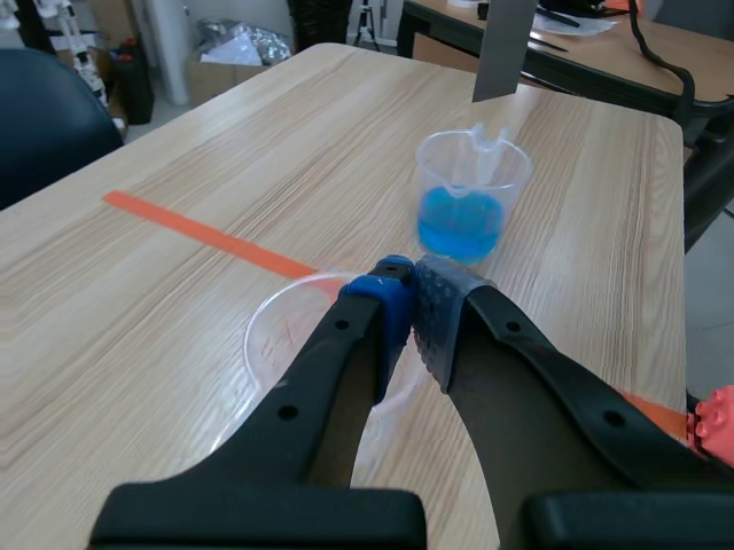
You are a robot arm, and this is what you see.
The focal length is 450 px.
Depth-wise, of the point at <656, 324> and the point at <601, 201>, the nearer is the point at <656, 324>.
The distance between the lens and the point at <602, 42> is 941 mm.
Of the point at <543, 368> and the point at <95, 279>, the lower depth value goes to the point at <543, 368>.
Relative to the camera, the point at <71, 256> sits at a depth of 382 mm.
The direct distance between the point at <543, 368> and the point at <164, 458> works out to 264 mm.
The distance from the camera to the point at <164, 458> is 264 mm.
